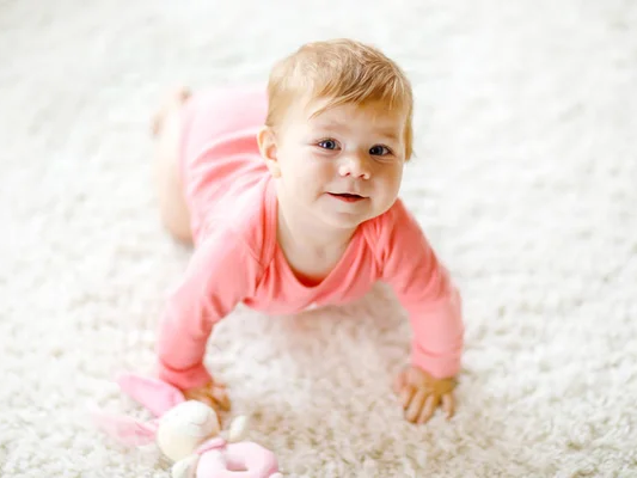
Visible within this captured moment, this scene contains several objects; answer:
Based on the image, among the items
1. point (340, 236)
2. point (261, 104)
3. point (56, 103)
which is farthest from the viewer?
point (56, 103)

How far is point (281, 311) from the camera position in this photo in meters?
1.18

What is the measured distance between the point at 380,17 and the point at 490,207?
54 centimetres

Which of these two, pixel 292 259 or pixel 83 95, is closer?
pixel 292 259

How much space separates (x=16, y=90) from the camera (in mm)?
1530

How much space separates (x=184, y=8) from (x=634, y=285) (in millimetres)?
1046

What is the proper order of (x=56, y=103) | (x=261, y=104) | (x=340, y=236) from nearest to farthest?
(x=340, y=236) < (x=261, y=104) < (x=56, y=103)

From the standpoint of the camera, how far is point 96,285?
1.28 meters

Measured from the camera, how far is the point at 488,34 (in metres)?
1.67

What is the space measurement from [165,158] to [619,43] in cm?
97

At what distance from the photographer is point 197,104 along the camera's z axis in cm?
130

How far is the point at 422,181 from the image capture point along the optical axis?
4.69ft

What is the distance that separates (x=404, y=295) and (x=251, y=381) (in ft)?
0.88

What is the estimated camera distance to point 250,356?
1216 mm

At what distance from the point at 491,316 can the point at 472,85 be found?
53 centimetres

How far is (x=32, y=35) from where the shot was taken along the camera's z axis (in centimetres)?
162

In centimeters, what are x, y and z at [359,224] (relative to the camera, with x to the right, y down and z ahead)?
(5, -2, 100)

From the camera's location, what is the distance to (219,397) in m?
1.15

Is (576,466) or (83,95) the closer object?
(576,466)

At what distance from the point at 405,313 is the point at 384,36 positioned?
2.18 ft

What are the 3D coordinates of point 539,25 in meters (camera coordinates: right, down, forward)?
(0.47, -0.45, 1.69)

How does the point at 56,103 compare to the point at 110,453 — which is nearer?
the point at 110,453

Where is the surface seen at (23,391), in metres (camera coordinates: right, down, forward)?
(-0.43, 0.22, 1.17)
